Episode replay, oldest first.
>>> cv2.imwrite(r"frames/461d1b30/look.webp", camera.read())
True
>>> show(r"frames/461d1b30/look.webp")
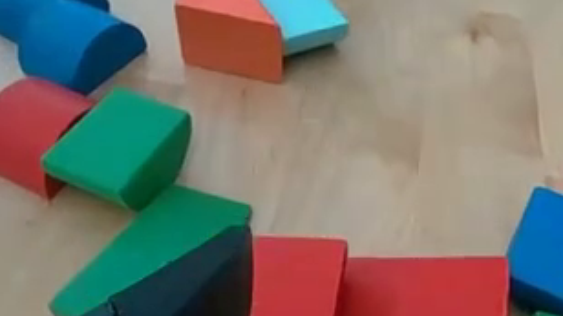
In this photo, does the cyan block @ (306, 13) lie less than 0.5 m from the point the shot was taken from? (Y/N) Y
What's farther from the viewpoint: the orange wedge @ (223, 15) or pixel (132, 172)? the orange wedge @ (223, 15)
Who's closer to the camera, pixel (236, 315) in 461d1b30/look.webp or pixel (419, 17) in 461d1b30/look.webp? pixel (236, 315) in 461d1b30/look.webp
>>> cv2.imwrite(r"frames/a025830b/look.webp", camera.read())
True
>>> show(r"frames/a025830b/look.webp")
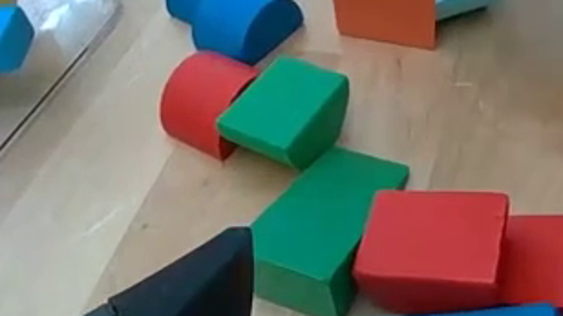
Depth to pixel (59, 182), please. 0.223 m
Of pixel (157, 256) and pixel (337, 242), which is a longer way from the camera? pixel (157, 256)
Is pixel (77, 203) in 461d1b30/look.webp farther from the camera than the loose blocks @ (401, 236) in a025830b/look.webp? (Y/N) Y
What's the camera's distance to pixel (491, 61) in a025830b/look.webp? 0.223 m
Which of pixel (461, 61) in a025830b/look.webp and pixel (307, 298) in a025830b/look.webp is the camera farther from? pixel (461, 61) in a025830b/look.webp
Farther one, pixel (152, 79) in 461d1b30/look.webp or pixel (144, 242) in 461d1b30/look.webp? pixel (152, 79) in 461d1b30/look.webp
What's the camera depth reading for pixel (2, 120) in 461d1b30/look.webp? 0.200 m
